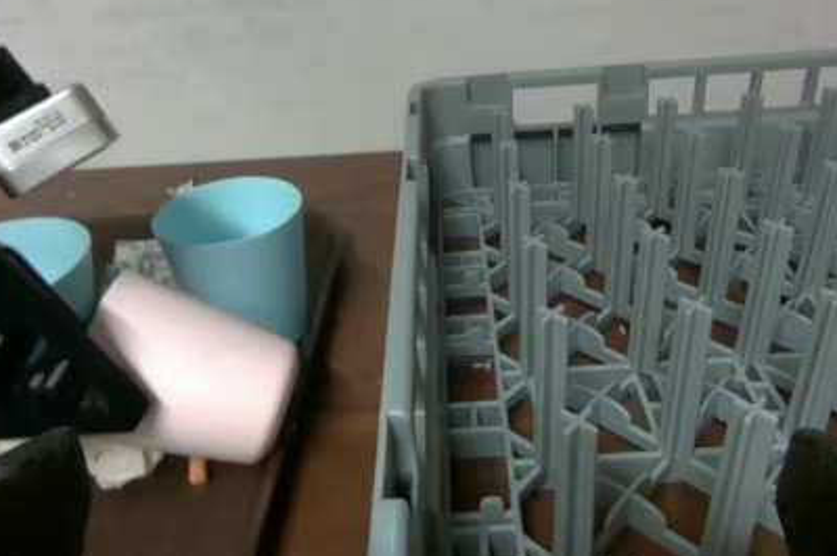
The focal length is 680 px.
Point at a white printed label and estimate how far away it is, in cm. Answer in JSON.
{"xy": [40, 130], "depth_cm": 23.2}
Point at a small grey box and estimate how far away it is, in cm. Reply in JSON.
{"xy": [74, 103], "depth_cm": 23.8}
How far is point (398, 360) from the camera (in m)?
0.219
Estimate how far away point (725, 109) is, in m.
0.493
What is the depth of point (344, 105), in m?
0.607
